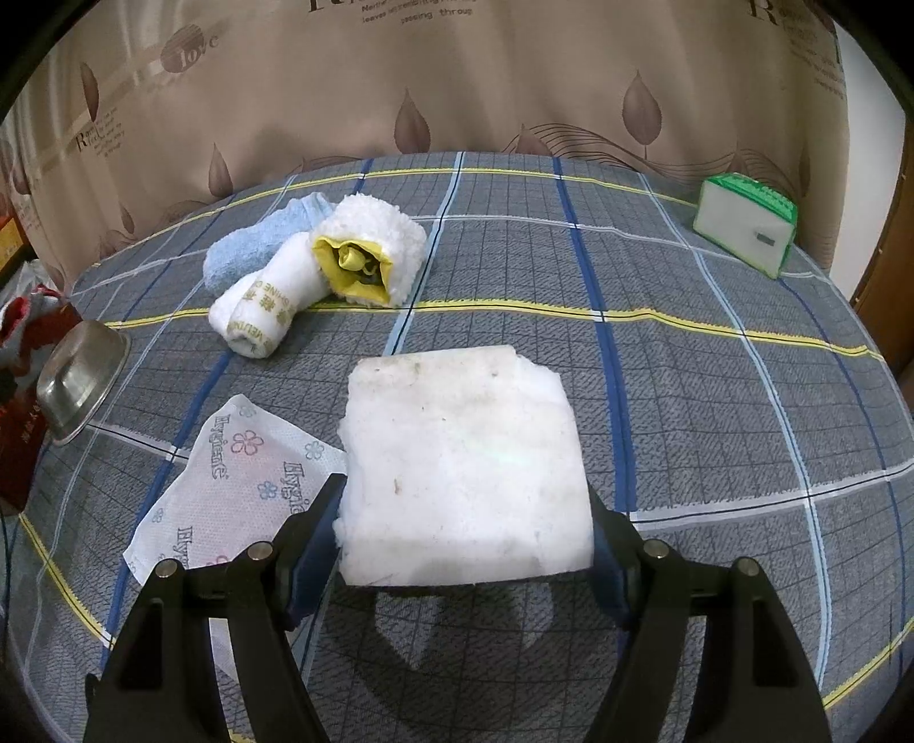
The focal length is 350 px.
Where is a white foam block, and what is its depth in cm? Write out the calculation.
Pixel: (466, 469)
Edges: (348, 476), (582, 456)
Span in pixels = √((582 - 348)² + (476 - 456)²) = 235 px
Actual span ≈ 6.7 cm
Distance from the camera = focal length · actual span / span in pixels = 350 · 6.7 / 235 = 10.0 cm
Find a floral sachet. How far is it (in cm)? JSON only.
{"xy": [246, 480], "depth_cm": 11.1}
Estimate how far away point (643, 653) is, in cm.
4.2
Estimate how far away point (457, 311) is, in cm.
18.1
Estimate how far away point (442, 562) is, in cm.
8.1
